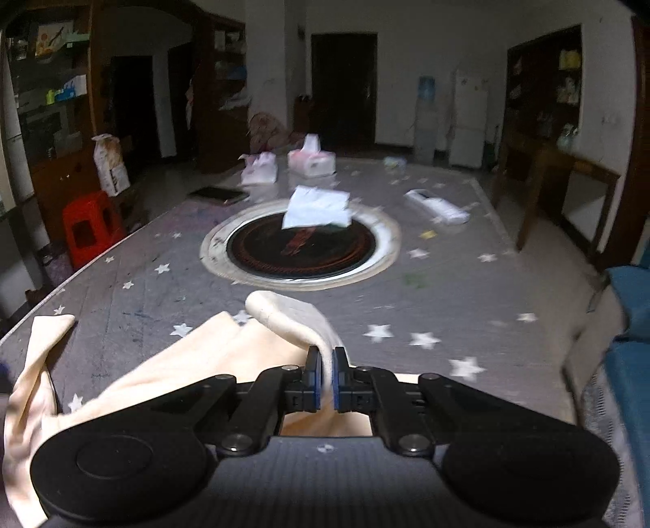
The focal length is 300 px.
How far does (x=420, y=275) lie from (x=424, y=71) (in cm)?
468.4

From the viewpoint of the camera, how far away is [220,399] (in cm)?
7.6

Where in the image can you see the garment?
(203, 366)

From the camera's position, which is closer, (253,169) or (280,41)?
(253,169)

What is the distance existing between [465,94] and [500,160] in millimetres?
1963

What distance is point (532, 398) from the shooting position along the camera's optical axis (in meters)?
0.213

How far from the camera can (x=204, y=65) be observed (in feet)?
9.090

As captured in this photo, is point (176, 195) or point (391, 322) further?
point (176, 195)

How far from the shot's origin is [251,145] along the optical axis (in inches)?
152.33

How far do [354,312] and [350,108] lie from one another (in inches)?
186.53

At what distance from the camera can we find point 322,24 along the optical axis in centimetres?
345.4

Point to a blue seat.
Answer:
(634, 325)

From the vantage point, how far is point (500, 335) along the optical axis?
11.10 inches

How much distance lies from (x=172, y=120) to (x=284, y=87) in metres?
1.897

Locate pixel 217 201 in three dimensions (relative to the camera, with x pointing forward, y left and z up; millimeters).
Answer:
(618, 237, 175)

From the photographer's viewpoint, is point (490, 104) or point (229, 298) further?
point (490, 104)

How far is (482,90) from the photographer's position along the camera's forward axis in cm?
316.8

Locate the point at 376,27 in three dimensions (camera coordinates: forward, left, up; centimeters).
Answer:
(332.9, -77.9, 385.5)

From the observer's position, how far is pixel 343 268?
0.399 meters
